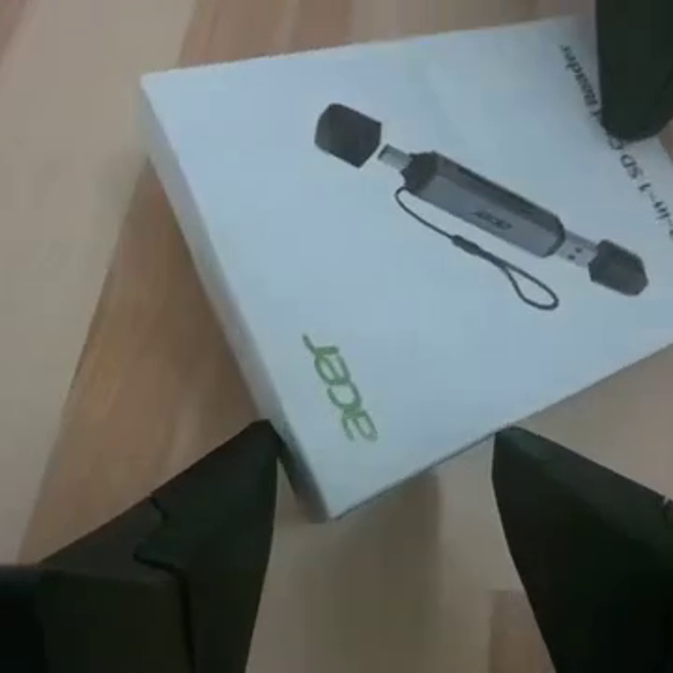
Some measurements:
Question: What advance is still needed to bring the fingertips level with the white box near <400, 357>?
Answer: approx. 7 mm

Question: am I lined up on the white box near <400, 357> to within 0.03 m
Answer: yes

